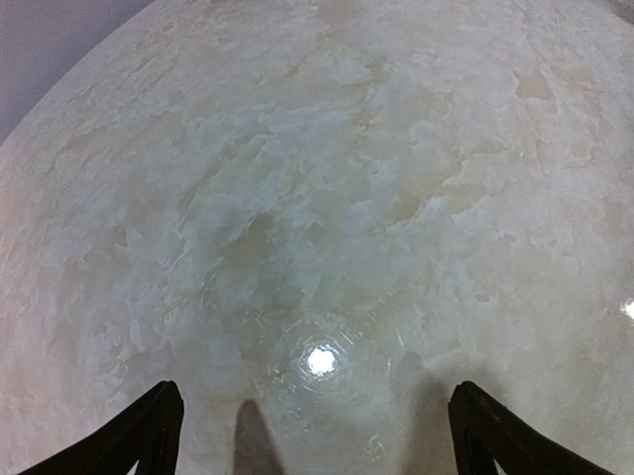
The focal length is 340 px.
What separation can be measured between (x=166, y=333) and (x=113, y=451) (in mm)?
100

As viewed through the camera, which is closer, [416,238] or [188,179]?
[416,238]

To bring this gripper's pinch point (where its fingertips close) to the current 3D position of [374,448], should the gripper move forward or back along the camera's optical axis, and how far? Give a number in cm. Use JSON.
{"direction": "forward", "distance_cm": 1.9}

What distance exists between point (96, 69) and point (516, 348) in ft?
1.534

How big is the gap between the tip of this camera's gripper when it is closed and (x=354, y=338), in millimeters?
45

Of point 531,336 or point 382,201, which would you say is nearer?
point 531,336

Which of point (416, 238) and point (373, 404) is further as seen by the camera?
point (416, 238)

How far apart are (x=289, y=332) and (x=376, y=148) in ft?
0.341

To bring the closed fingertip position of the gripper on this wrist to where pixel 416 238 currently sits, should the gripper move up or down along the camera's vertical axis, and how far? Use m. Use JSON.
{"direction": "up", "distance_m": 0.050}

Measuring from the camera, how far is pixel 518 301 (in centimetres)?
12.5

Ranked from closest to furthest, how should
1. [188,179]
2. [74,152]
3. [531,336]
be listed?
[531,336], [188,179], [74,152]

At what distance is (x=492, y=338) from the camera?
121 mm

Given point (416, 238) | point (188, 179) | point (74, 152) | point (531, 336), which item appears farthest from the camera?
point (74, 152)

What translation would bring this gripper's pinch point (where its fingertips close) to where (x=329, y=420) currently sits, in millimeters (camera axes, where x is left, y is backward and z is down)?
(-5, -28, 22)

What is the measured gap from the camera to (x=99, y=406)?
13.8 cm

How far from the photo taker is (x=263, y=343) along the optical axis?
140mm

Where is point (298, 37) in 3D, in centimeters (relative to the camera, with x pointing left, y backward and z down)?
(1.3, -24.1, -15.8)

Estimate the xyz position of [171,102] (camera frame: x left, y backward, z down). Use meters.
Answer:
(0.112, -0.235, -0.102)

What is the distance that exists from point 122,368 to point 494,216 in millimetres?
201

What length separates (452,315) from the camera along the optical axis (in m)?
0.129

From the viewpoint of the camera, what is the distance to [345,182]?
0.169 meters

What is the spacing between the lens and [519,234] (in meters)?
0.138

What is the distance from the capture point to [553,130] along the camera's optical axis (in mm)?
158

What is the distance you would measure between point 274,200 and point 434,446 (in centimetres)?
13.6

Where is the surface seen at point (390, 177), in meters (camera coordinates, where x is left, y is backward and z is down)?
(-0.038, -0.165, -0.028)

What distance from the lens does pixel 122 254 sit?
0.583ft

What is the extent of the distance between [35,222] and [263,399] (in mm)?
241
